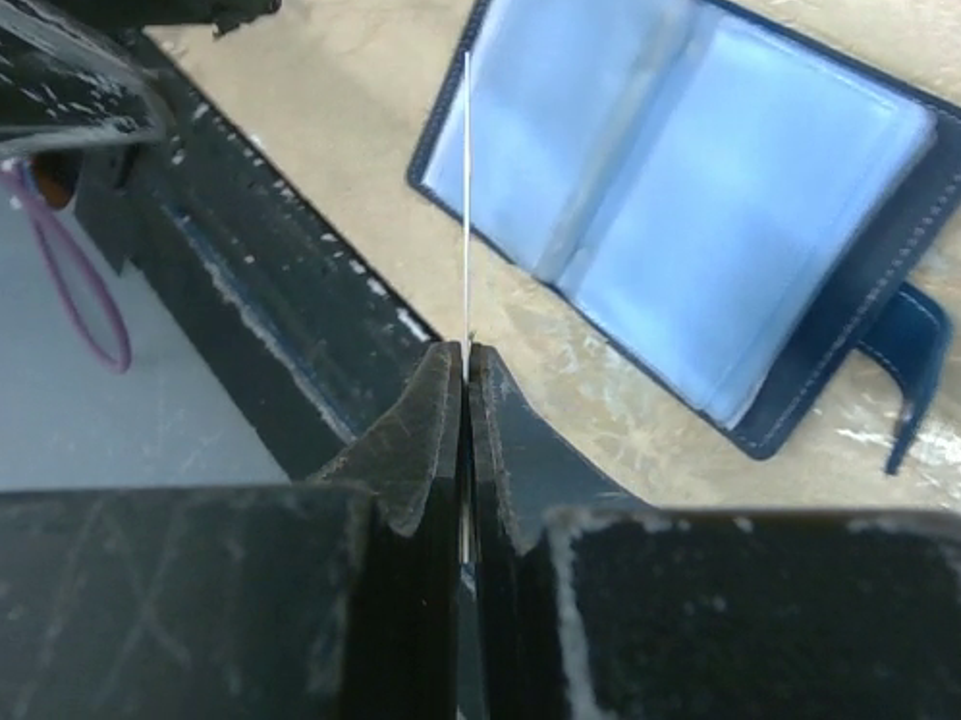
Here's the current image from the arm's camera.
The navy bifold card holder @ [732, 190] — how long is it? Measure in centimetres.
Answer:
17.1 centimetres
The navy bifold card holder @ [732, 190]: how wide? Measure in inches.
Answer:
3.9 inches
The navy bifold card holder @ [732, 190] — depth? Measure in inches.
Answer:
7.9 inches
